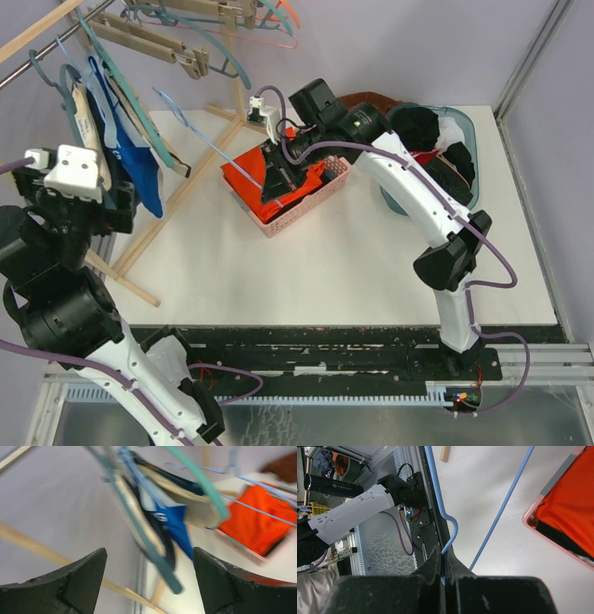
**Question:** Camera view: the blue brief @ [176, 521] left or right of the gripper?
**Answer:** right

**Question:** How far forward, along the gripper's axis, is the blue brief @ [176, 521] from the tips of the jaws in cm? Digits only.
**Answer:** 7.4

